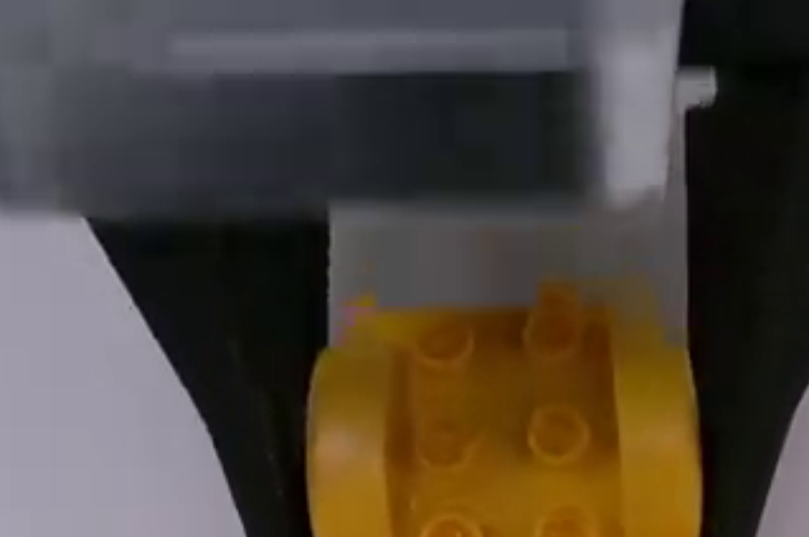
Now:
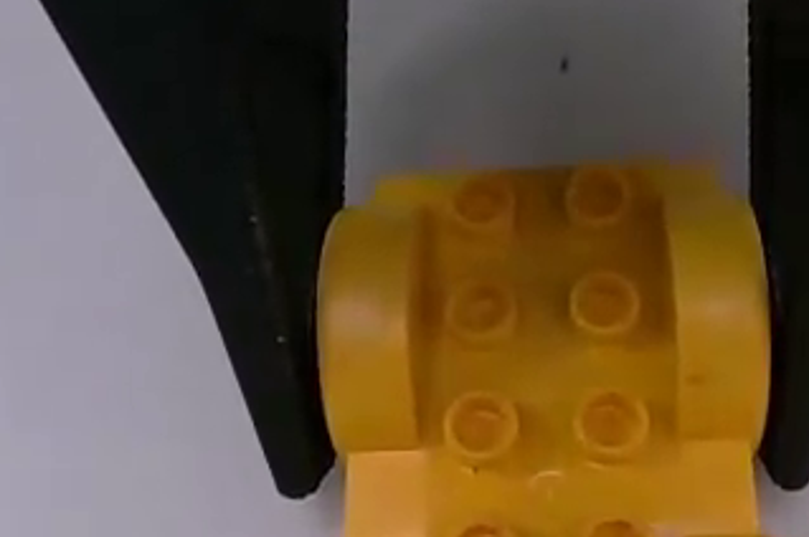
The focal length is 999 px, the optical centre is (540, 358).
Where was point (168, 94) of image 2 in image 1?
[189, 292]
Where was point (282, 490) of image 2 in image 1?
out of view
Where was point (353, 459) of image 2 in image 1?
out of view
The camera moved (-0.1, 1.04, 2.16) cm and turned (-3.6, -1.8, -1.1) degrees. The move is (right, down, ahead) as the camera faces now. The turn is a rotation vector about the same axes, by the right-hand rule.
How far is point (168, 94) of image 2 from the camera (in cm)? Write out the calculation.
Same point in image 1: (189, 292)
Lens distortion: small
Corrected for the turn = (189, 292) rotated by (3.6, 1.8, 1.1) degrees = (224, 223)
Parallax in y = 223 − 94 = 129 px
Pixels from centre = 223 − 358 = -135 px
Depth = (focal length × move down − pixels from centre × move ahead) / parallax = (999 × 1.04 − (-135) × 2.16) / 129 = (1038.96 − (-291.6)) / 129 = 1330.56 / 129 = 10.3 cm
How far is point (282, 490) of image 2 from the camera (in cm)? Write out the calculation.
Same point in image 1: out of view, so can't triangulate
Depth ≈ 13.2 cm
